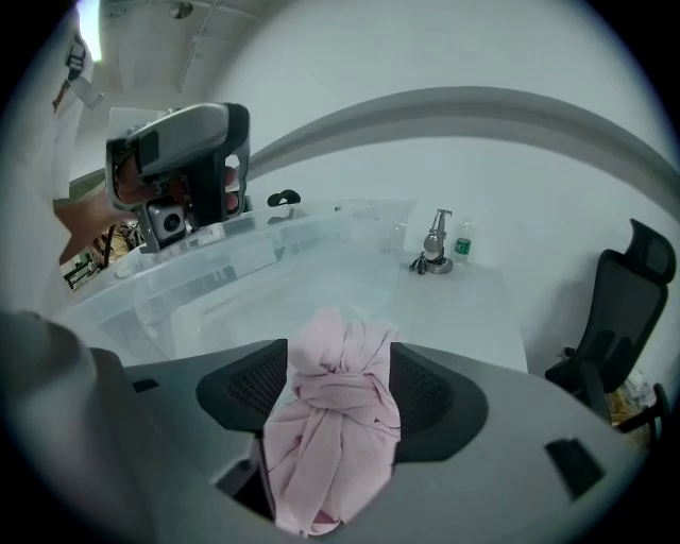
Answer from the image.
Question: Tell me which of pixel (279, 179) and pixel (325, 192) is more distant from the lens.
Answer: The farther one is pixel (279, 179).

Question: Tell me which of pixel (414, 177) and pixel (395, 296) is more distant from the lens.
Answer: The farther one is pixel (414, 177).

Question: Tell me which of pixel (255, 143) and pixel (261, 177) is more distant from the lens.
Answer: The farther one is pixel (261, 177).

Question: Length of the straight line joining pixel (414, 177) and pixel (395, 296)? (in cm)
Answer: 55.8 cm

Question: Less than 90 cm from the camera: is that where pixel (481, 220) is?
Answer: Yes

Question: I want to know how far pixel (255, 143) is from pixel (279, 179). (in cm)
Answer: Around 35.4 cm, point to point.

